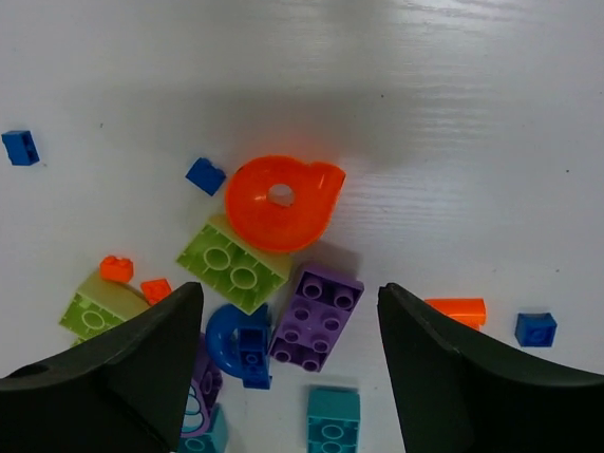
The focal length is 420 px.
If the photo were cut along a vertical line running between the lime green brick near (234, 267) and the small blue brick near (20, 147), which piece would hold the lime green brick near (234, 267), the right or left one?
right
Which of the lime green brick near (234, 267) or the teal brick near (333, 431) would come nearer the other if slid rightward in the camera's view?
the lime green brick
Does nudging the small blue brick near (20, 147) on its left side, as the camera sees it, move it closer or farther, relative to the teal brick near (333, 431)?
closer
